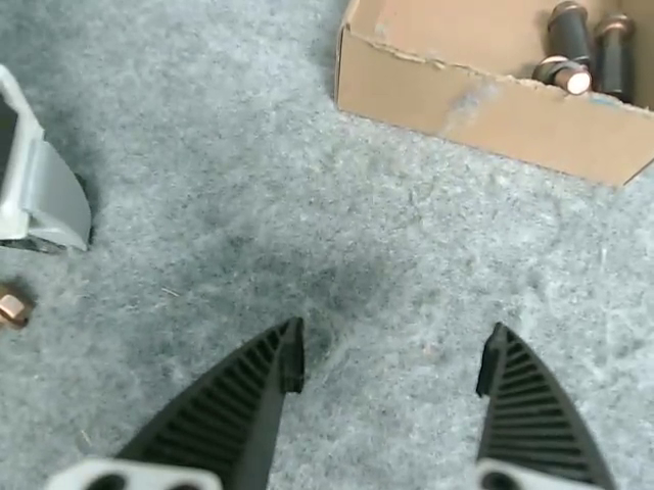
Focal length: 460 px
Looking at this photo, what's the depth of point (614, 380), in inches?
7.4 inches

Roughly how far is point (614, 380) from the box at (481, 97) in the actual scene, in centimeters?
12.9 centimeters

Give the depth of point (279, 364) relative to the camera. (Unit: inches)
4.4 inches

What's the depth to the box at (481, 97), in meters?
0.200 meters

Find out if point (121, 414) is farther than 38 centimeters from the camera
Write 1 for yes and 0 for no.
0

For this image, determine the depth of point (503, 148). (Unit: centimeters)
22.6 centimeters

